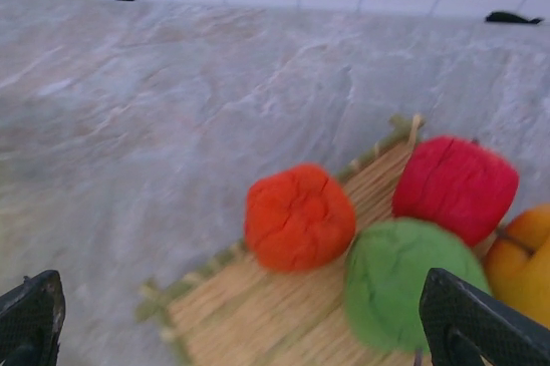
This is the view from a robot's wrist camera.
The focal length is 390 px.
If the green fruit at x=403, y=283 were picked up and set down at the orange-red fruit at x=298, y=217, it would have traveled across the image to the left.
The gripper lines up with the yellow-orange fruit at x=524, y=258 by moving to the right.
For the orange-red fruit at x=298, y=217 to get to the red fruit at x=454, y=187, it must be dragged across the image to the right.
